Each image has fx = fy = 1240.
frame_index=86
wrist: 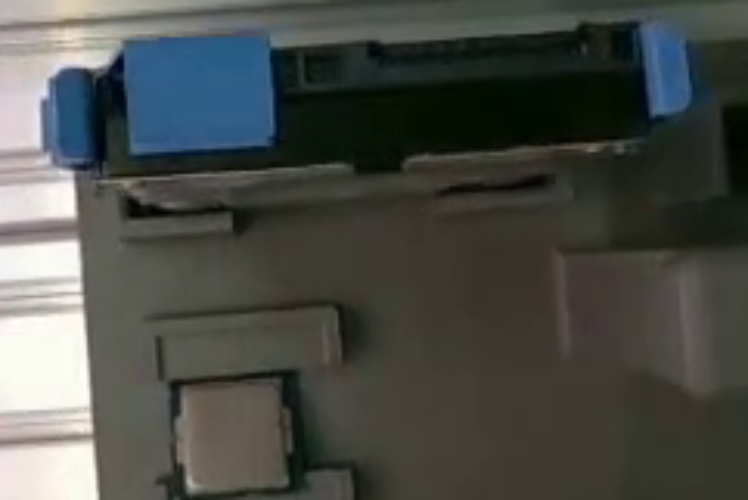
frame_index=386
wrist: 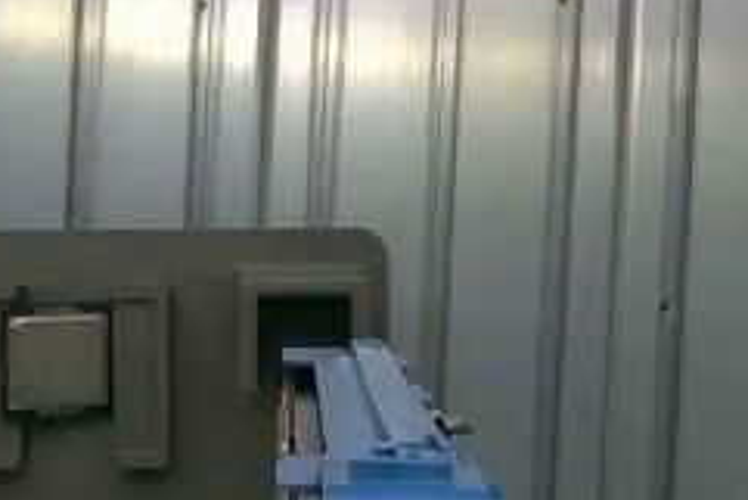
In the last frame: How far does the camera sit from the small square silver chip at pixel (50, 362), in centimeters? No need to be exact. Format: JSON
{"value_cm": 39}
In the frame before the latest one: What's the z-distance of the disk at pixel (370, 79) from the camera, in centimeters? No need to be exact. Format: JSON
{"value_cm": 22}
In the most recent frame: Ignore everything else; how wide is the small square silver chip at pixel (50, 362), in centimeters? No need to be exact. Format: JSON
{"value_cm": 3}
